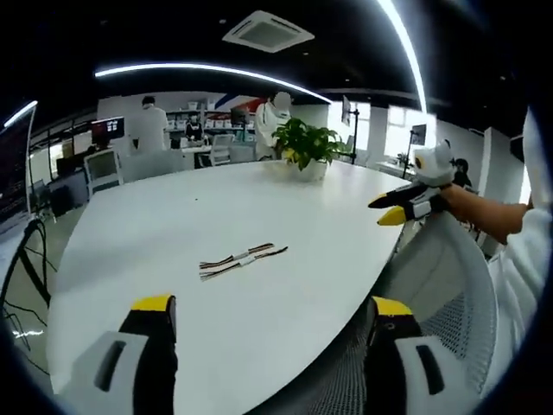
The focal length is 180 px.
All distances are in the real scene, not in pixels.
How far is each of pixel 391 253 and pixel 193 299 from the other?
0.431 m

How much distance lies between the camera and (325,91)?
4.375 m

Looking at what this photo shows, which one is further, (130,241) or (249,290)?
(130,241)

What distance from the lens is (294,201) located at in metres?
0.644

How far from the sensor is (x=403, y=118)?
3581mm

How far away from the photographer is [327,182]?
3.044 ft

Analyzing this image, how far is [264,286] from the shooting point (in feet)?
0.911

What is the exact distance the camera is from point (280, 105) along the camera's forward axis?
1613mm

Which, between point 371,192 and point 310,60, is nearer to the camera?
point 371,192

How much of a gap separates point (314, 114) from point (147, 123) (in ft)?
16.818

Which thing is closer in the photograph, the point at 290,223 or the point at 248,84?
the point at 290,223

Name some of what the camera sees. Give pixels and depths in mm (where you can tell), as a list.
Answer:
- white table (155, 225): 433 mm
- cables (242, 258)

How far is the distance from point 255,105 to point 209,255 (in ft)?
19.694

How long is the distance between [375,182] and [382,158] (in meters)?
4.206

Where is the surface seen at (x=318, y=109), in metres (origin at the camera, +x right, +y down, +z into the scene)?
(1.447, -3.481, 5.227)

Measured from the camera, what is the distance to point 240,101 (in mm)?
4972

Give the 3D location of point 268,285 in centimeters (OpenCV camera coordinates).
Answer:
(-1.1, 11.6, 28.1)

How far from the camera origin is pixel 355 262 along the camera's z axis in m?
0.338
